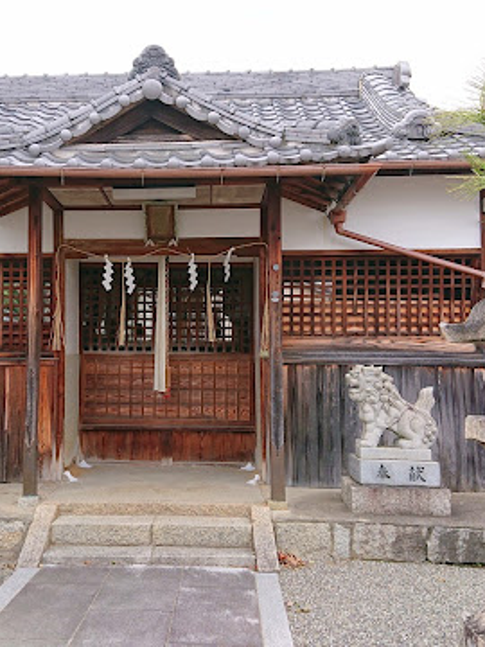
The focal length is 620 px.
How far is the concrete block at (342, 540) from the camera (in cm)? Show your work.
Endpoints: (342, 524), (342, 558)
Actual span ≈ 37.5 cm
Span in pixels = 558 - 524 = 34 px
Distance from the camera = focal length × actual span / span in pixels = 620 × 37.5 / 34 = 683.8 cm
